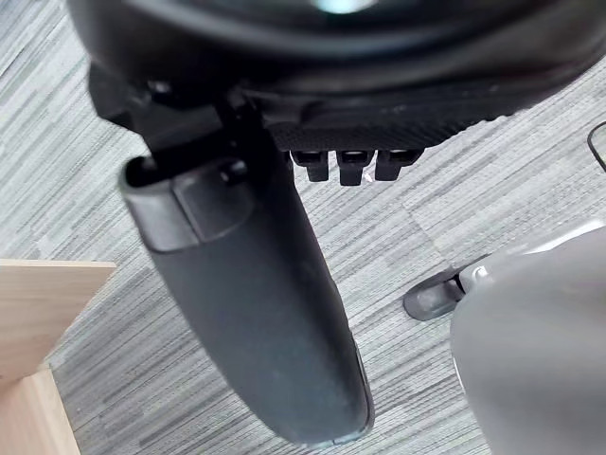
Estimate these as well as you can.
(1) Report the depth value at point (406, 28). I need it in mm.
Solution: ~39 mm
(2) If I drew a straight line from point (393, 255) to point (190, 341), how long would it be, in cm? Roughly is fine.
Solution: ~52 cm
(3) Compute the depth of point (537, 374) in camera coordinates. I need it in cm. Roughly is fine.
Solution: ~19 cm
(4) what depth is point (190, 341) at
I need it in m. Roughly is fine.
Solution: ~0.69 m
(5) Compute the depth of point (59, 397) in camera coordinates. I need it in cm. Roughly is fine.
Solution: ~80 cm
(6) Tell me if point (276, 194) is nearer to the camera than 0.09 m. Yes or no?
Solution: Yes
